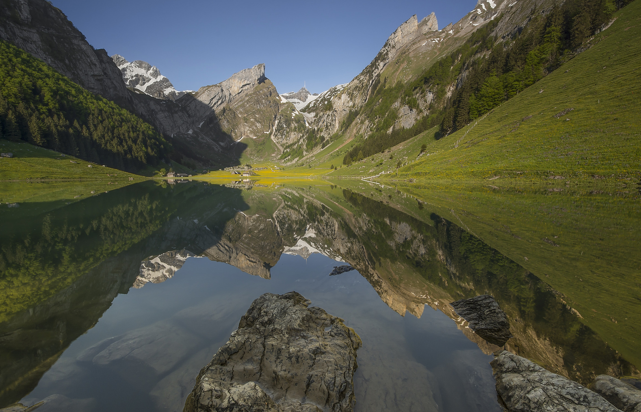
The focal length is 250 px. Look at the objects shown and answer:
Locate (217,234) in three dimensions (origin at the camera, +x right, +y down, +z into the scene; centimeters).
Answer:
(-871, 239, 2129)

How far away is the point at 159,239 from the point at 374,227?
16.5m

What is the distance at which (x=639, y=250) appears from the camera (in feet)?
43.1

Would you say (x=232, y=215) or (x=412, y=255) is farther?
(x=232, y=215)

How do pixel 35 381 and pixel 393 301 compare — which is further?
pixel 393 301

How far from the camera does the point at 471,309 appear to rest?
9.33 metres

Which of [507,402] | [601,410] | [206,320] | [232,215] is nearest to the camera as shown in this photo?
[601,410]

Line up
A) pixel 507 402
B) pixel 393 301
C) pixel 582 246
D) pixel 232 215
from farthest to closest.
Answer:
pixel 232 215, pixel 582 246, pixel 393 301, pixel 507 402

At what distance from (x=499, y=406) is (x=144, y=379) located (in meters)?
8.04

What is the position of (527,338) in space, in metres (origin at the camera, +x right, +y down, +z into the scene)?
(6.10, 3.91, 7.69)

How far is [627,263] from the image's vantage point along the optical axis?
467 inches

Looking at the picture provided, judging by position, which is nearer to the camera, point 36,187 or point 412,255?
point 412,255

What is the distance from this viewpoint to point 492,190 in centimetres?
4114

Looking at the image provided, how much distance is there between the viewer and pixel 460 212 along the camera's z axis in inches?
996

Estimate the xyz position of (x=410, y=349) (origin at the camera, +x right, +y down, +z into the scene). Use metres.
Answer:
(2.59, 4.15, 7.47)

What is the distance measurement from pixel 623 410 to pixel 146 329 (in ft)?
37.9

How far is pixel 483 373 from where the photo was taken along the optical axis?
21.7 feet

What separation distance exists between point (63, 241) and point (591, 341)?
81.5 feet

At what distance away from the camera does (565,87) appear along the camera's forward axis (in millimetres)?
56706

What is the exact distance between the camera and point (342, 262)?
15412 millimetres

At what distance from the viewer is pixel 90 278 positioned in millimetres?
10932

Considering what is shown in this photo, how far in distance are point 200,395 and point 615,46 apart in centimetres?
9226

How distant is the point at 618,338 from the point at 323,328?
8.10m
